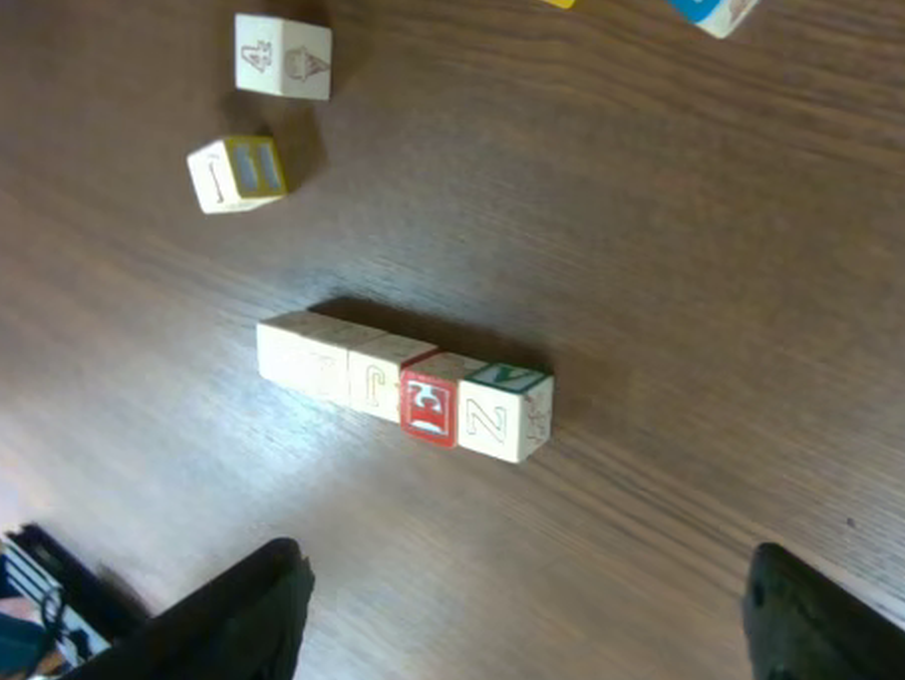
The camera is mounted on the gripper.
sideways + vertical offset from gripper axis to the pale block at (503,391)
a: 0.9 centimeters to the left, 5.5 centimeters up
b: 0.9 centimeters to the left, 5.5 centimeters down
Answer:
b: 0.9 centimeters to the left, 5.5 centimeters down
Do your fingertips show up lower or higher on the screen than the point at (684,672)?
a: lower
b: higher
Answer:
b: higher
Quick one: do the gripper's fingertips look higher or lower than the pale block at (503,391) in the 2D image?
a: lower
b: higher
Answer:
a: lower
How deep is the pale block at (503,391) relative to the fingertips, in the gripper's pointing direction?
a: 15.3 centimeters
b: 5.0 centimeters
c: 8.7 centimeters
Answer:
a: 15.3 centimeters
